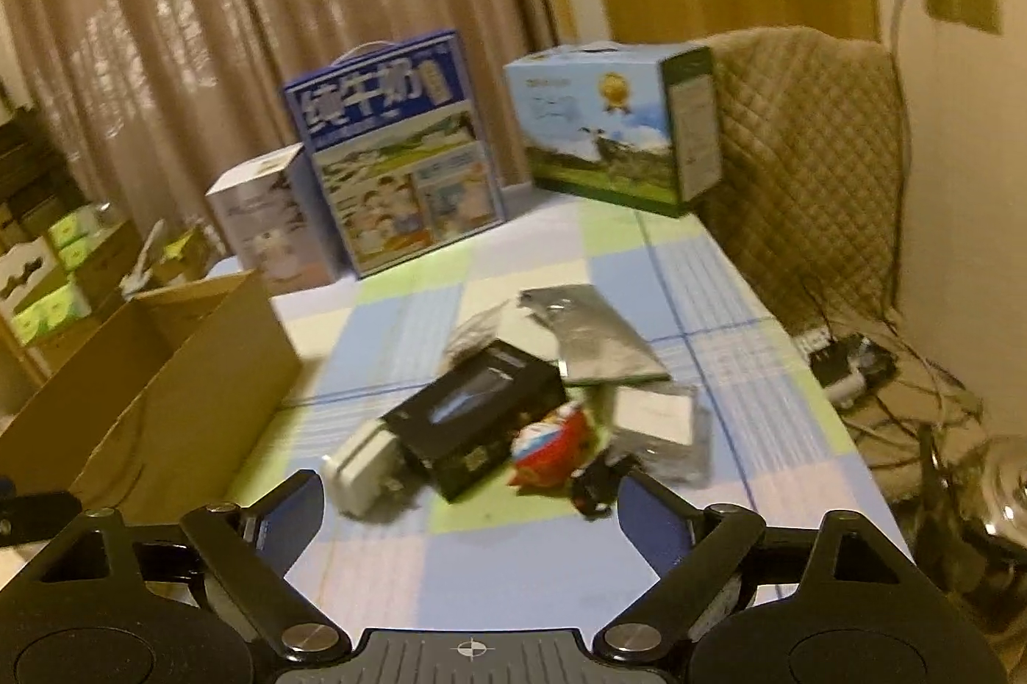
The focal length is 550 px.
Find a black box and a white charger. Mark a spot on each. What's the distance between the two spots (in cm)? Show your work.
Black box: at (473, 420), depth ≈ 39.0 cm
White charger: at (362, 472), depth ≈ 36.9 cm
Gap in the image plane ≈ 8.4 cm
Depth gap = 39.0 - 36.9 = 2.1 cm
Distance = √(gap in the image plane² + depth gap²) = √(8.4² + 2.1²) = 8.7 cm
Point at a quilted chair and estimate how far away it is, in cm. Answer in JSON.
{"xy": [811, 156], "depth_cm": 72.4}
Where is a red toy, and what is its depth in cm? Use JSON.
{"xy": [553, 442], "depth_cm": 35.6}
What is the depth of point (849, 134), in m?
0.694
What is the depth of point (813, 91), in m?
0.672
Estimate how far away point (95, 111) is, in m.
1.490
